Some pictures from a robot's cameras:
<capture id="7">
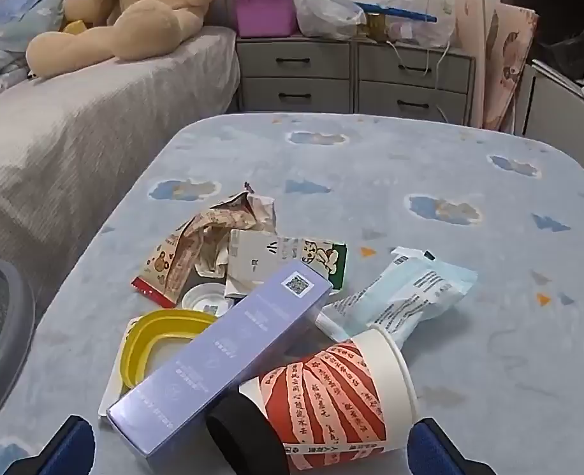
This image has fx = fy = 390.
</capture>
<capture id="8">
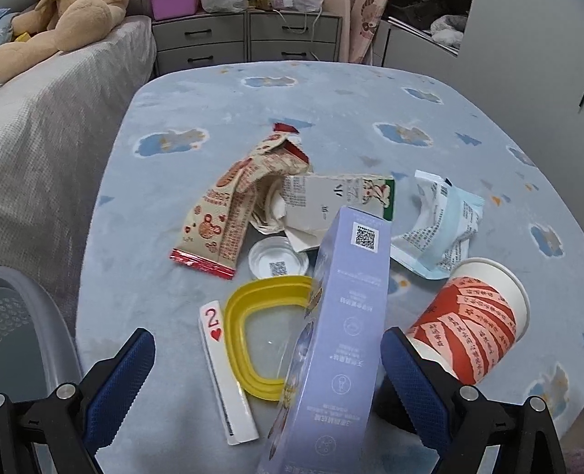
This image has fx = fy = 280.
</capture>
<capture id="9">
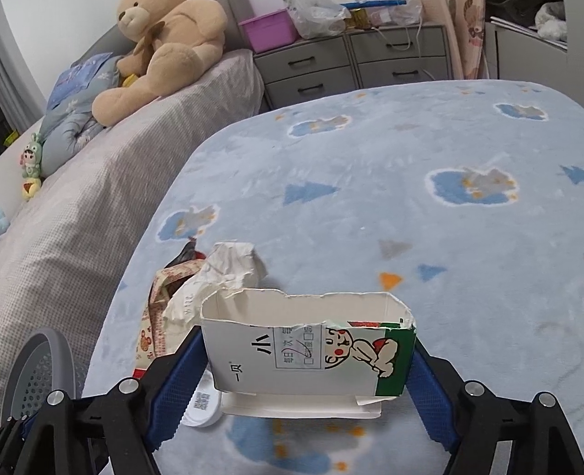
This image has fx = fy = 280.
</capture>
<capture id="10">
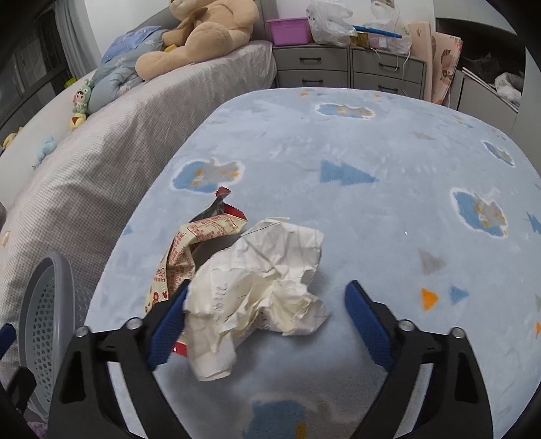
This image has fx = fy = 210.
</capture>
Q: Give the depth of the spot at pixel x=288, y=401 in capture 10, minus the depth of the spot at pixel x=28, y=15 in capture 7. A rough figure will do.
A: -107 cm
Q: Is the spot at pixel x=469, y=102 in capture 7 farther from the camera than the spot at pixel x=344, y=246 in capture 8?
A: Yes
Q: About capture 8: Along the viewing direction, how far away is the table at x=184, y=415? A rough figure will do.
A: 13 cm
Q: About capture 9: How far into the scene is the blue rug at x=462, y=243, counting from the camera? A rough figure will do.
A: 17 cm
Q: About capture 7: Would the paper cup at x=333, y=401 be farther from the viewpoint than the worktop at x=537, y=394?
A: No
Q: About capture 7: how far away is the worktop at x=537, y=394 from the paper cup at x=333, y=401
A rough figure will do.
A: 17 cm
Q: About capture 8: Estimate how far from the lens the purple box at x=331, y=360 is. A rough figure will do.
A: 11 cm
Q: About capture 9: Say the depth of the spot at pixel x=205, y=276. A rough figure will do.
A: 19 cm
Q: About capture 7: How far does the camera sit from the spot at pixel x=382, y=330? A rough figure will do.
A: 19 cm
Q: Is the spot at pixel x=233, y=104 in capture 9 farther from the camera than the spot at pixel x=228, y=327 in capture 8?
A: Yes
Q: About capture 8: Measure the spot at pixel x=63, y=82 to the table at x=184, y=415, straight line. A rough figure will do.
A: 70 cm
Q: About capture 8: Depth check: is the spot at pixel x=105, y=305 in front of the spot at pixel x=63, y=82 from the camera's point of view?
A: Yes
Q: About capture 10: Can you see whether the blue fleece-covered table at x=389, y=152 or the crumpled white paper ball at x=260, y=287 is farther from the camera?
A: The blue fleece-covered table
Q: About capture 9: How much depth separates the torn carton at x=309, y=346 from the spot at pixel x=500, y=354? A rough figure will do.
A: 2 cm
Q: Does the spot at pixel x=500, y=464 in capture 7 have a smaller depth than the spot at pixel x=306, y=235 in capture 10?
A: No
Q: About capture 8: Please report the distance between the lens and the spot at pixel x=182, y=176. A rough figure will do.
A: 25 cm
